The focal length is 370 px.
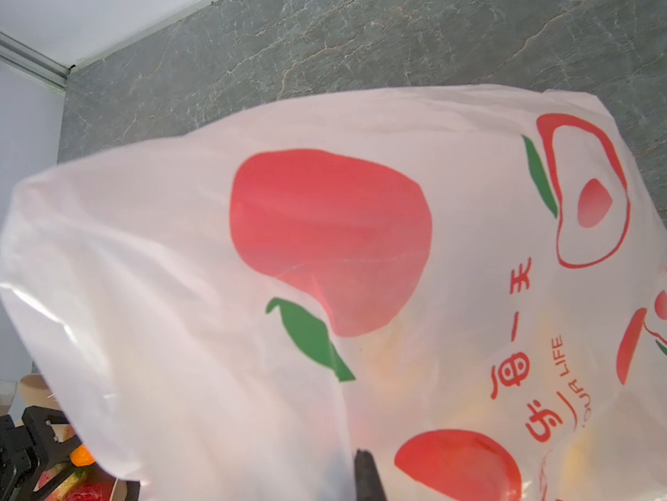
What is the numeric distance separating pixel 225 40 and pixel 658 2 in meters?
0.456

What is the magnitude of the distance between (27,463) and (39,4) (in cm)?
60.3

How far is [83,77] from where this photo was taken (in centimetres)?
67.7

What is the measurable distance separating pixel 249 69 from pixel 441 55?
24.3cm

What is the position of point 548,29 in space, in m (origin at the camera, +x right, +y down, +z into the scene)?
(0.180, -0.171, 0.306)

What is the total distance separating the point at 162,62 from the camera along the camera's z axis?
564mm

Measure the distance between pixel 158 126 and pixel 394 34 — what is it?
0.355 m

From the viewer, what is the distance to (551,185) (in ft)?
0.446

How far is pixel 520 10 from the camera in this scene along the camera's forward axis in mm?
320

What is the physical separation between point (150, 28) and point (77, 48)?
0.184 meters

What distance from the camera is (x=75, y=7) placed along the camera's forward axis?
1.936ft

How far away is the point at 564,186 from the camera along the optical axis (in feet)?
0.454

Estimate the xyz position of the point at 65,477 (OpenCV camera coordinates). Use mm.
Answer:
(-315, 251, 440)

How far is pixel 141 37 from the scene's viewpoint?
0.604 meters

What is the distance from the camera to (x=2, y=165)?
668mm

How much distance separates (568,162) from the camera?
138 millimetres

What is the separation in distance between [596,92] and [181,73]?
0.503 meters

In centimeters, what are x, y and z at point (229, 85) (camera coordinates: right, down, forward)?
(-13.1, -19.7, 48.5)
